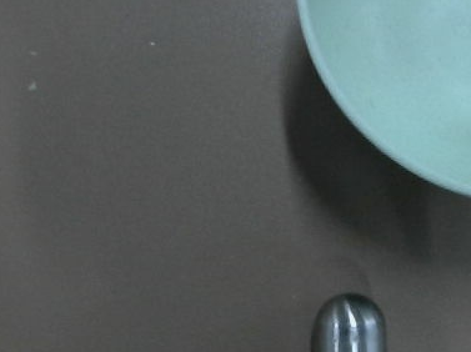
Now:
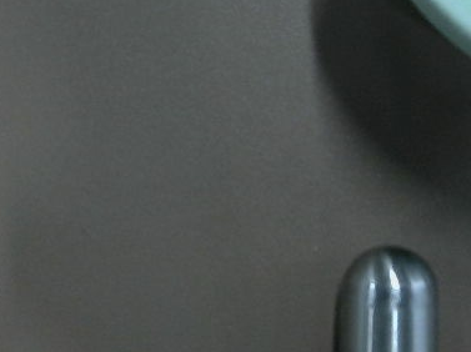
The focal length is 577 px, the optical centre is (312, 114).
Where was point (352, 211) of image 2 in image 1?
[321, 266]
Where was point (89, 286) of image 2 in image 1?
[120, 335]
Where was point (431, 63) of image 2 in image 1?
[376, 149]
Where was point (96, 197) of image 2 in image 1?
[124, 266]
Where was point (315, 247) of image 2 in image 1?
[293, 296]
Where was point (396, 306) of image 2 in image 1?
[354, 339]
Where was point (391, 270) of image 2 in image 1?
[350, 312]
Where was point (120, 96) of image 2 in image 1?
[139, 186]
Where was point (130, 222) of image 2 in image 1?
[150, 284]
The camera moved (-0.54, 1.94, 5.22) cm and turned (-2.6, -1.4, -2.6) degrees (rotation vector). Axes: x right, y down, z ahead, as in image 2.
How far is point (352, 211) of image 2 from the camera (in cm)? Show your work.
Same point in image 1: (321, 266)
Lens distortion: small
With the camera's turn undone = (321, 266) rotated by (2.6, 1.4, 2.6) degrees = (329, 239)
Shift in y = 239 − 211 = 28 px
Pixels from centre = 239 − 114 = 125 px
Depth = (focal length × move down − pixels from centre × move ahead) ÷ shift = (577 × 1.94 − 125 × 5.22) ÷ 28 = (1119.38 − 652.5) ÷ 28 = 466.88 ÷ 28 = 16.7 cm
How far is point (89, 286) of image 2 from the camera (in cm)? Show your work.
Same point in image 1: (120, 335)
Lens distortion: small
With the camera's turn undone = (120, 335) rotated by (2.6, 1.4, 2.6) degrees = (129, 296)
Shift in x = 129 − 89 = 40 px
Pixels from centre = 129 − 312 = -183 px
Depth = (focal length × move right − pixels from centre × move ahead) ÷ shift = (577 × (-0.54) − (-183) × 5.22) ÷ 40 = (-311.58 − (-955.26)) ÷ 40 = 643.68 ÷ 40 = 16.1 cm
